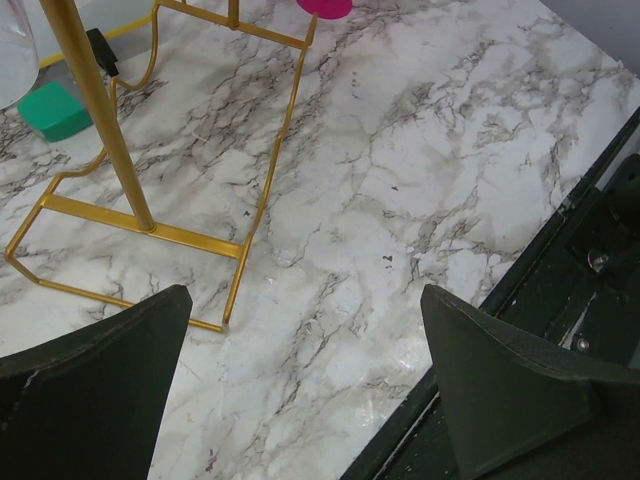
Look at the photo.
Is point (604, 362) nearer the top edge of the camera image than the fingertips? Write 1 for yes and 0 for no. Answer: 0
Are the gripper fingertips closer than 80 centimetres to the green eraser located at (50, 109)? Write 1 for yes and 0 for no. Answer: 1
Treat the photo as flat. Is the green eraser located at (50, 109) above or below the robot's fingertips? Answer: above
